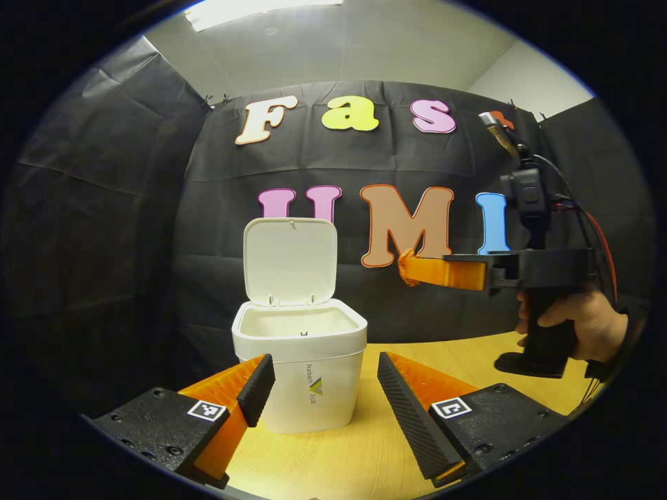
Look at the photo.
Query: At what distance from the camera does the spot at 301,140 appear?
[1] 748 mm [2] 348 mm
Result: [1] 748 mm
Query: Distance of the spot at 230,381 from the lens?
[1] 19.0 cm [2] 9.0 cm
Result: [2] 9.0 cm
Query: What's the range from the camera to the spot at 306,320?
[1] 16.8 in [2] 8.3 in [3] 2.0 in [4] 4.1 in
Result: [1] 16.8 in
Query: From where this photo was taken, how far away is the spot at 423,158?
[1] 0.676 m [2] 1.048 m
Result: [1] 0.676 m
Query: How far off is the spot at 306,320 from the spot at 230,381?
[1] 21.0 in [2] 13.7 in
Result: [2] 13.7 in
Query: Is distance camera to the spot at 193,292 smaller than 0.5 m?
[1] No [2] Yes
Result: [1] No
